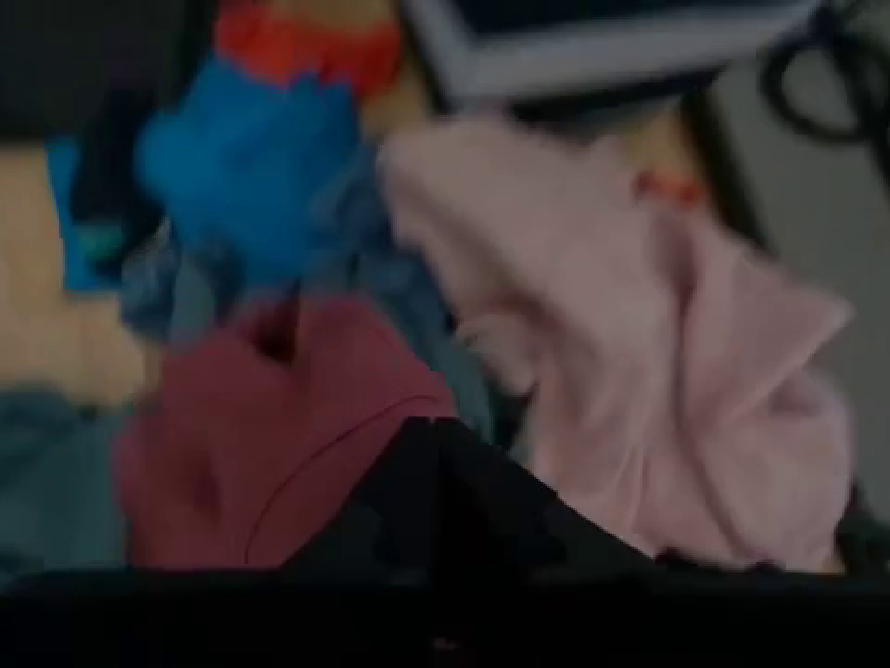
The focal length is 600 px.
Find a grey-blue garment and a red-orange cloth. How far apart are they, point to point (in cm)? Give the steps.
Grey-blue garment: pixel (182, 294), depth ≈ 39.5 cm
Red-orange cloth: pixel (282, 47), depth ≈ 47.8 cm
Difference across the image ≈ 21.0 cm
Depth difference = 47.8 − 39.5 = 8.3 cm
Straight-line distance = √(difference across the image² + depth difference²) = √(21.0² + 8.3²) = 22.6 cm
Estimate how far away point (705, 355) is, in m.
0.409
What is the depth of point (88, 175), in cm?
42.5
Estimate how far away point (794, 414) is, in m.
0.406
